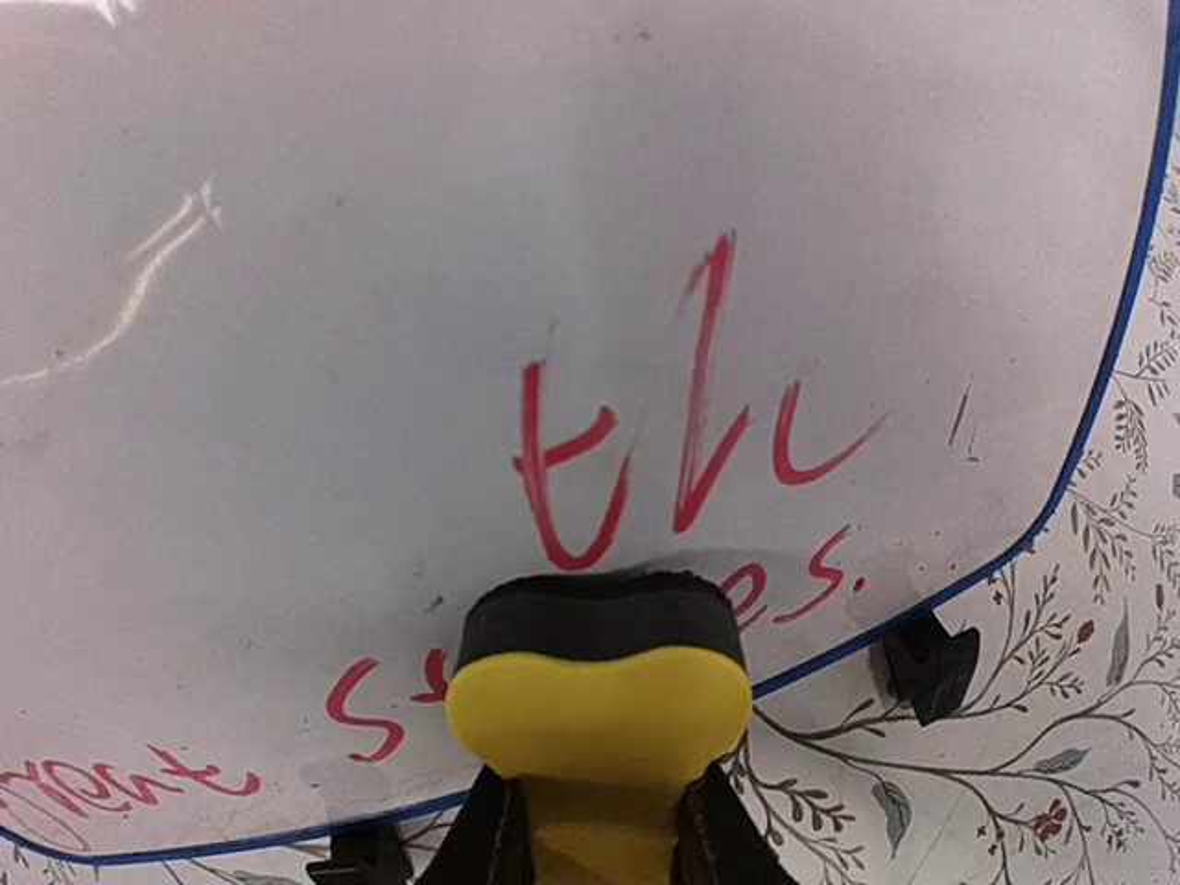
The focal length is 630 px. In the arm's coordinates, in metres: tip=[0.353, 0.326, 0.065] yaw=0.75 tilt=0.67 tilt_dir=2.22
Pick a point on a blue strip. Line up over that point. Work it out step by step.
Blue strip: at (436, 806)
Going straight down, the gripper lands at: (601, 762)
Gap right in the image ≈ -0.035 m
Gap up in the image ≈ -0.022 m
Image right, in the arm's axes = (cos(yaw), sin(yaw)) = (cos(0.75), sin(0.75)) = (0.732, 0.682)
Image up, in the arm's axes = (-sin(yaw), cos(yaw)) = (-0.682, 0.732)
Move = gap right × image right + gap up × image up = -0.035 × (0.732, 0.682) + (-0.022) × (-0.682, 0.732) = (-0.011, -0.040) m
Target = tip + move = (0.353, 0.326) + (-0.011, -0.040) = (0.342, 0.286) m
Distance to move = √((-0.011)² + (-0.040)²) = 0.041 m
Already lined up (within 0.02 m)? 0.041 ≥ 0.02, so no
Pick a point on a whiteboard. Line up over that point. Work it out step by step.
Whiteboard: at (412, 305)
Going straight down, the gripper lands at: (601, 762)
Gap right in the image ≈ -0.020 m
Gap up in the image ≈ 0.055 m
Image right, in the arm's axes = (cos(yaw), sin(yaw)) = (cos(0.75), sin(0.75)) = (0.732, 0.682)
Image up, in the arm's axes = (-sin(yaw), cos(yaw)) = (-0.682, 0.732)
Move = gap right × image right + gap up × image up = -0.020 × (0.732, 0.682) + 0.055 × (-0.682, 0.732) = (-0.052, 0.027) m
Target = tip + move = (0.353, 0.326) + (-0.052, 0.027) = (0.301, 0.353) m
Distance to move = √((-0.052)² + 0.027²) = 0.059 m
Already lined up (within 0.02 m)? 0.059 ≥ 0.02, so no
